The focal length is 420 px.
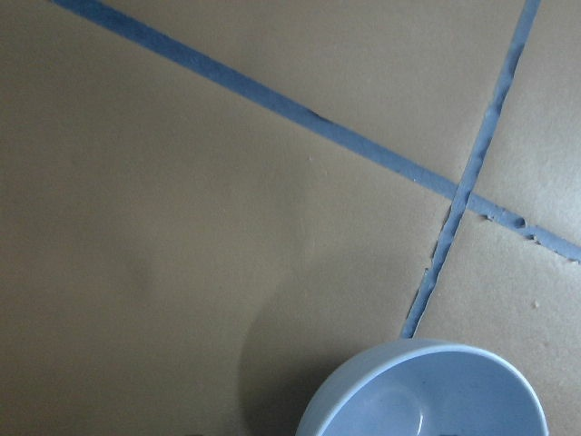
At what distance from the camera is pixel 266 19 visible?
21.5 centimetres

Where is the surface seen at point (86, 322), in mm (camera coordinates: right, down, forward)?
(-98, 49, 203)

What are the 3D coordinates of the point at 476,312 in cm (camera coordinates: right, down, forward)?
(11.4, 5.7, 26.0)

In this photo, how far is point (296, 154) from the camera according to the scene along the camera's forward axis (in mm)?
224

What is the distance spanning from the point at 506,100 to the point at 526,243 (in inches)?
3.54

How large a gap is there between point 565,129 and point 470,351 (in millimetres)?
167

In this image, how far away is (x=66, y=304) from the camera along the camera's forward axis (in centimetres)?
20.0

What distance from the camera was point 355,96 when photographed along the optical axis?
0.755ft

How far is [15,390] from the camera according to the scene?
0.197 meters

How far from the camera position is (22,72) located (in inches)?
7.45

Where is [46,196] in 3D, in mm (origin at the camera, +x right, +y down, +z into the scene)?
(-113, -11, 195)

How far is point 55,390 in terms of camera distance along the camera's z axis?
201mm

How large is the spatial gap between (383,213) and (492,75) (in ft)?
0.352

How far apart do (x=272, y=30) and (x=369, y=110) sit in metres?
0.066

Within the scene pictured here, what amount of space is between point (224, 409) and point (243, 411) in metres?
0.010

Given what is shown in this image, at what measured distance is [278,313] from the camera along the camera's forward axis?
0.744 feet

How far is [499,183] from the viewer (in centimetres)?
25.8

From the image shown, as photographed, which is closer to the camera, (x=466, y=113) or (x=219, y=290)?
(x=219, y=290)

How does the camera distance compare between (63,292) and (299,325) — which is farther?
(299,325)

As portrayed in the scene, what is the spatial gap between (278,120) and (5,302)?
0.156 meters

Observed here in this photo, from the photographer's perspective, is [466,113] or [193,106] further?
[466,113]
